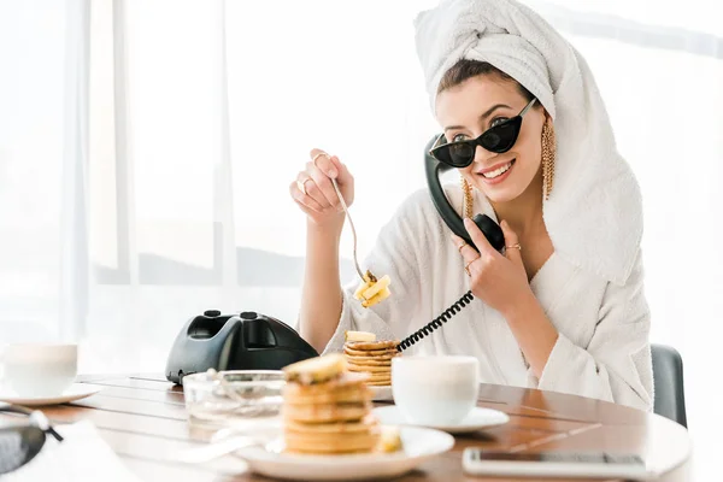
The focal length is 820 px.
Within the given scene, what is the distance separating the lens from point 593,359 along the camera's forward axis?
1693mm

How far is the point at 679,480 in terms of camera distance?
2.34 ft

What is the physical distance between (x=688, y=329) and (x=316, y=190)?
2664 millimetres

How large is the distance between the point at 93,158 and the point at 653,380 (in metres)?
1.70

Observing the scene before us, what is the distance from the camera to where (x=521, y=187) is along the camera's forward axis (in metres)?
1.84

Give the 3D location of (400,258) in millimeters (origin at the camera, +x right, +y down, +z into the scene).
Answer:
(97, 43, 2025)

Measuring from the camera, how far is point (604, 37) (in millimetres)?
3611

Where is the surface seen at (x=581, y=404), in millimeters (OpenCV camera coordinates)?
(302, 224, 1120)

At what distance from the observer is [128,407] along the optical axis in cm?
109

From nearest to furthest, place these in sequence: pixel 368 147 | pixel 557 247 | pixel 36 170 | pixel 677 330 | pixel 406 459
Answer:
pixel 406 459
pixel 557 247
pixel 36 170
pixel 368 147
pixel 677 330

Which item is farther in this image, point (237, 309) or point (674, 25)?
point (674, 25)

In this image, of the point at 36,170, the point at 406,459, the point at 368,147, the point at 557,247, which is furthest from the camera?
the point at 368,147

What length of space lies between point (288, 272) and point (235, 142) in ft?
1.60

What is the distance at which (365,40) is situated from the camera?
9.84ft

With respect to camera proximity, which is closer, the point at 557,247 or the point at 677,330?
the point at 557,247

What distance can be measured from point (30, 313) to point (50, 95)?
656 millimetres

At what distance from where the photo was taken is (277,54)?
280 cm

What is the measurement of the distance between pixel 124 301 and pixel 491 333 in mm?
1195

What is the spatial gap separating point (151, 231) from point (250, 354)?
1435 millimetres

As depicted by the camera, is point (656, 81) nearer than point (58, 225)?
No

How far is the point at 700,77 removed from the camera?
3830 mm

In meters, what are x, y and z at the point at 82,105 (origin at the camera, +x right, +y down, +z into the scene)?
(-0.84, -0.41, 2.46)

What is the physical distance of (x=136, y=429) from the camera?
36.1 inches
